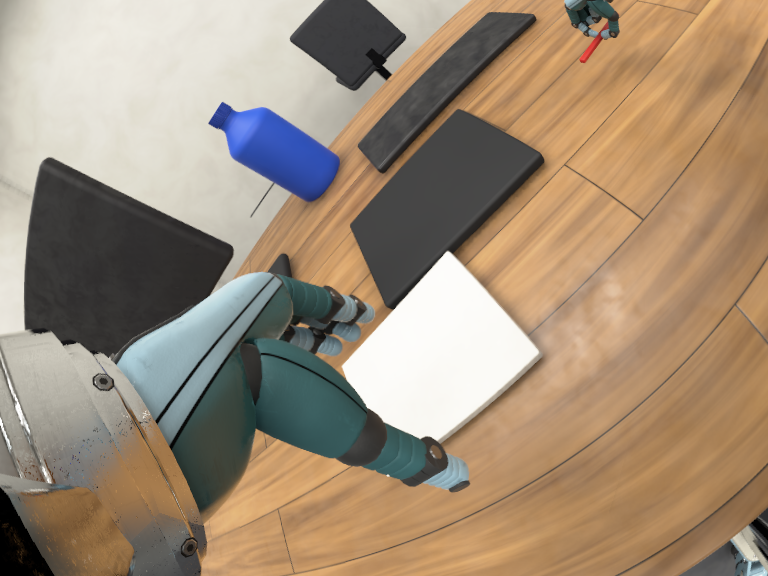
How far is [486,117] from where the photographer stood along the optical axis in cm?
52.1

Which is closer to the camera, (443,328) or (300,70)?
(443,328)

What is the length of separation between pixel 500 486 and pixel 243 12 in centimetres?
300.1

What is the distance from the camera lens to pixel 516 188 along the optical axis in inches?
16.51

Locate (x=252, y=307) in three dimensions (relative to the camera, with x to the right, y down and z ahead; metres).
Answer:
(-0.038, 0.006, 0.090)

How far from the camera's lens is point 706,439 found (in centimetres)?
17.2

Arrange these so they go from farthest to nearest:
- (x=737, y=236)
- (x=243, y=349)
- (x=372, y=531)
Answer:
(x=372, y=531) > (x=737, y=236) > (x=243, y=349)

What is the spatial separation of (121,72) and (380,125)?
264.3 cm

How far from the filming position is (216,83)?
82.02 inches

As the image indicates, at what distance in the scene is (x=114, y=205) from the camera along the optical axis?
0.373 m

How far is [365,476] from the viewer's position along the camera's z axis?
0.429m

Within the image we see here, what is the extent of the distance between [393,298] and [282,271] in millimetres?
403

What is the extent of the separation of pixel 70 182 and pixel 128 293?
22.8 centimetres

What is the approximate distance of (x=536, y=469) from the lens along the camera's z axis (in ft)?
0.924

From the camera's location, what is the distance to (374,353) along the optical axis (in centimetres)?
48.4

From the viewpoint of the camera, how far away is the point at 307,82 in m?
2.350

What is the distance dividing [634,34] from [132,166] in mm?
3312

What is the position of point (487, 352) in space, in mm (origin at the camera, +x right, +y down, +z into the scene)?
(117, 73, 358)

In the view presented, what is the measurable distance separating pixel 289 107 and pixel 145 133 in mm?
1287

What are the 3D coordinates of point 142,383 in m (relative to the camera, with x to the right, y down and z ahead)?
(-0.046, 0.018, 0.050)

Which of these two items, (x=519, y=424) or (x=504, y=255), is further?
(x=504, y=255)

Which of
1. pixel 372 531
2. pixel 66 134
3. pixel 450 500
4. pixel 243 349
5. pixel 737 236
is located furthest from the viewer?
pixel 66 134

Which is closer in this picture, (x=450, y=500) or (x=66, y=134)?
(x=450, y=500)
